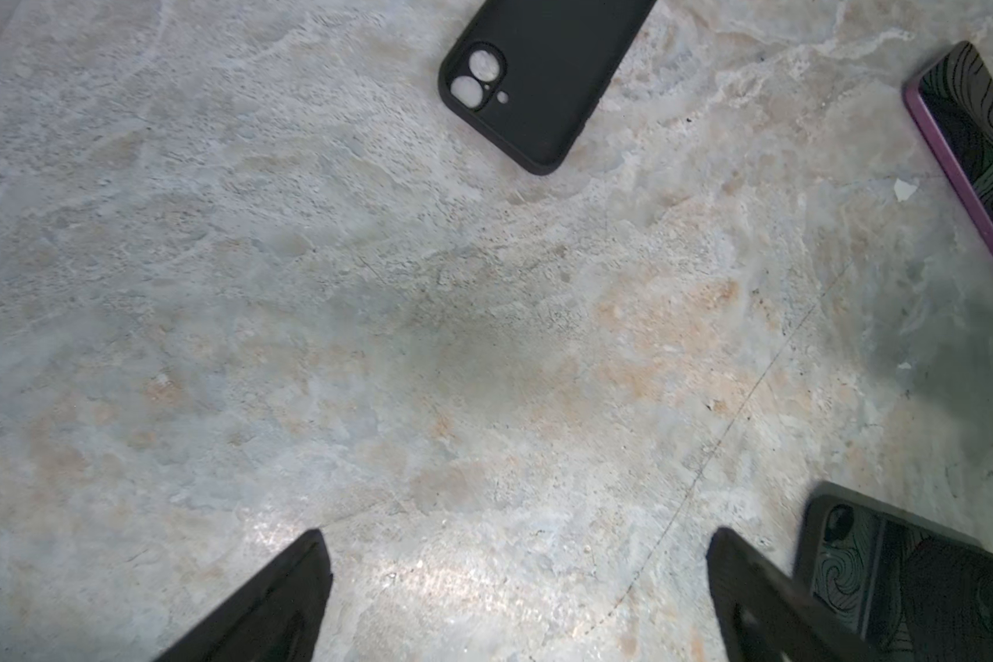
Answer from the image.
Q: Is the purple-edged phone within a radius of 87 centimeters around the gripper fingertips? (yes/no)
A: yes
